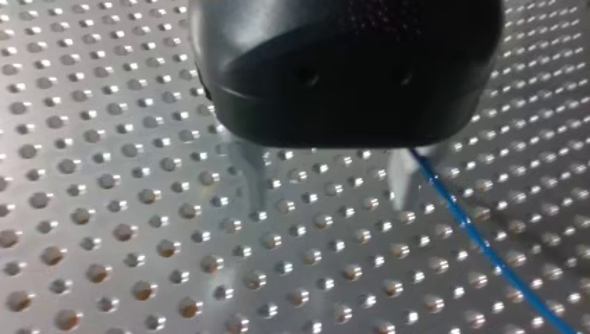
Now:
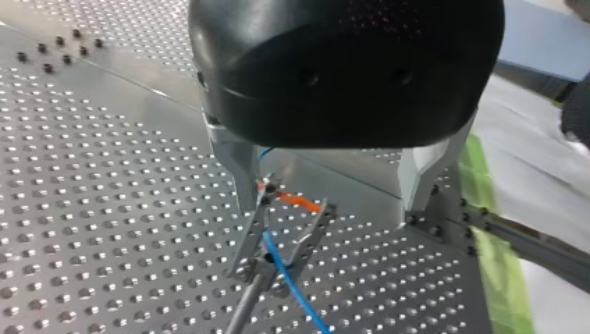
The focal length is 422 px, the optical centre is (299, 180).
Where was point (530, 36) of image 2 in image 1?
out of view
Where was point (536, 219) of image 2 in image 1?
out of view
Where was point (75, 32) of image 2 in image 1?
out of view
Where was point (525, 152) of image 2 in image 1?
out of view
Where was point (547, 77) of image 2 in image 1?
out of view
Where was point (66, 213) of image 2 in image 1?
out of view
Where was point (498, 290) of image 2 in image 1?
out of view
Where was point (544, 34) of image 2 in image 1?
out of view
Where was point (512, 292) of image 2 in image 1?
out of view
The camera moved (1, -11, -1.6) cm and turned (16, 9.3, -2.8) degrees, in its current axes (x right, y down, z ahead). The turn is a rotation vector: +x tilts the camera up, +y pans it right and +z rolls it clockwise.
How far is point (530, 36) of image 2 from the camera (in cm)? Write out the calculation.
In image 1: out of view, so can't triangulate
Estimated depth ≈ 114.1 cm
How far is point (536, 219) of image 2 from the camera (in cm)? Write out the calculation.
In image 1: out of view, so can't triangulate
Estimated depth ≈ 57.6 cm
